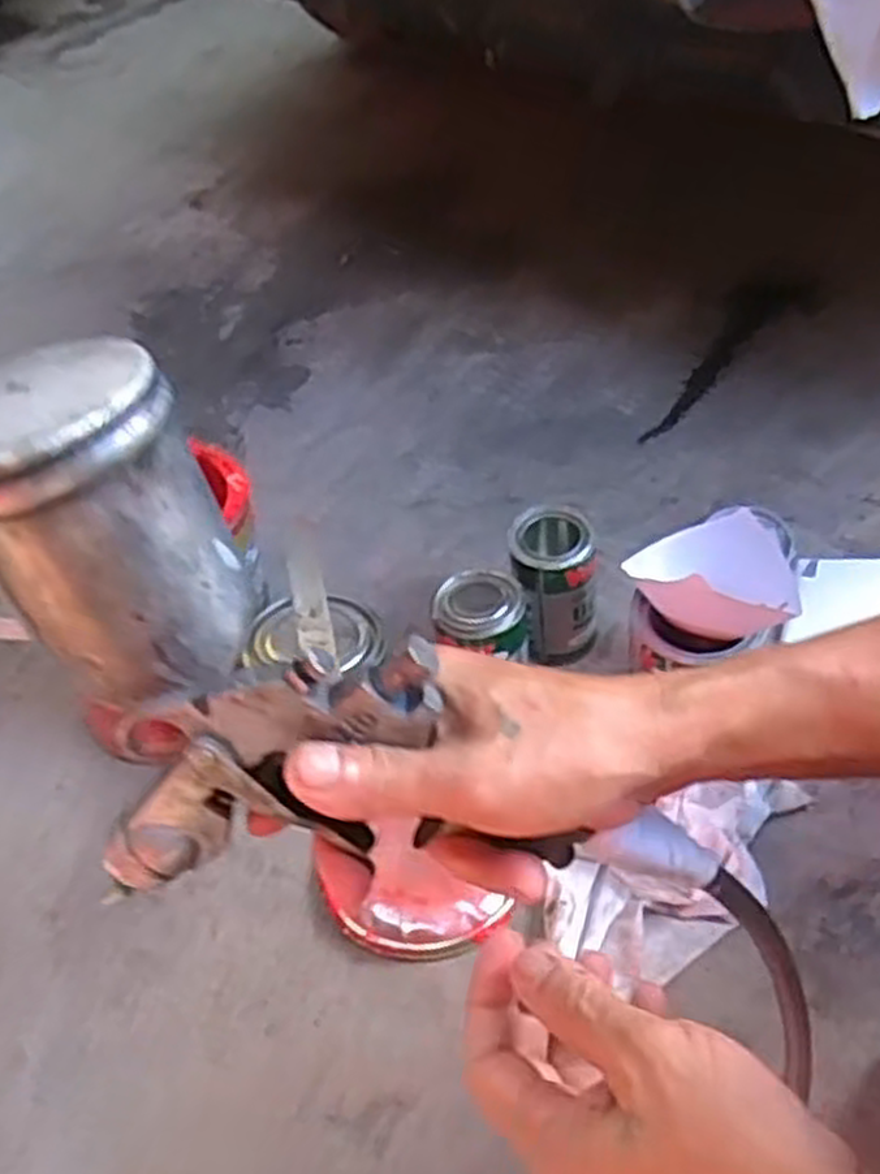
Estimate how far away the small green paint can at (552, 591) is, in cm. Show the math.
Edges: (545, 506), (570, 663)
Physical span ≈ 14.3 cm
Span in the image = sqrt((570 - 545)^2 + (663 - 506)^2) = 159 px
Focal length ≈ 1000 px
Distance from the camera = focal length * physical span / span in the image = 1000 * 14.3 / 159 = 89.9 cm
